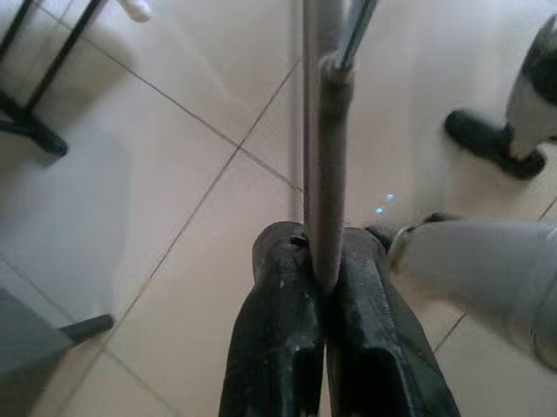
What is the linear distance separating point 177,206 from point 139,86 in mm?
277

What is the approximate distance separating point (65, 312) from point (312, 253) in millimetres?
901

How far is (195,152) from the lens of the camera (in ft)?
2.369

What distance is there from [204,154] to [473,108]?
51.9 cm

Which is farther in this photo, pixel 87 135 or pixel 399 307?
pixel 87 135

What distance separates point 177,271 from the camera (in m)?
0.729

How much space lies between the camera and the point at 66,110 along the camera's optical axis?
0.801 meters

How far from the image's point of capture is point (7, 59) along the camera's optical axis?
811 mm

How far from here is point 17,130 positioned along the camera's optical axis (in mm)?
771

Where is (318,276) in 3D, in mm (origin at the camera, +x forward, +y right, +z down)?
(66, 7, 13)

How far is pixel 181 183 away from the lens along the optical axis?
729 millimetres

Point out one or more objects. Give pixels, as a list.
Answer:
- hanger (325,165)

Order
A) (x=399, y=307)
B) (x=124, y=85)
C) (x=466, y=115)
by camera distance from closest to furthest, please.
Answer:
(x=399, y=307) → (x=466, y=115) → (x=124, y=85)

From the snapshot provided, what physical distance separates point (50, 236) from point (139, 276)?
0.835 feet

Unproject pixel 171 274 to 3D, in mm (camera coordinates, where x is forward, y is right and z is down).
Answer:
(732, -228, 136)

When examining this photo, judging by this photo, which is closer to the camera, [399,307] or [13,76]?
[399,307]

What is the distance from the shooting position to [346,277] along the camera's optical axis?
0.221 ft

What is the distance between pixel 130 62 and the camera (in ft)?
2.492
